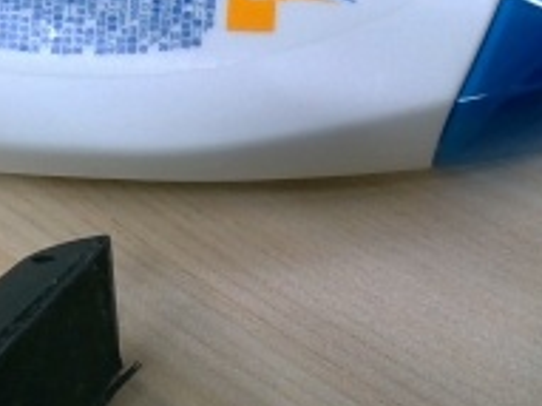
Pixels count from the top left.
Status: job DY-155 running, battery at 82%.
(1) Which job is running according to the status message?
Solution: The running job is DY-155.
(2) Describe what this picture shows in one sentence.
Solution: A white bottle-like container with a blue end and a blue mosaic design lies on a wood-grain surface, with a black gripper finger at the lower left.
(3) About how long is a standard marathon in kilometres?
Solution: A standard marathon is about 42.2 kilometres long.
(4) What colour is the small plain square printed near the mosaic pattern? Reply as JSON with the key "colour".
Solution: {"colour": "orange"}
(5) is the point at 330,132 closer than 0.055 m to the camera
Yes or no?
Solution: No
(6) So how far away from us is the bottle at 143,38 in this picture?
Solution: 0.096 m
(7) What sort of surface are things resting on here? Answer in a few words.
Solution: A light wood-grain surface
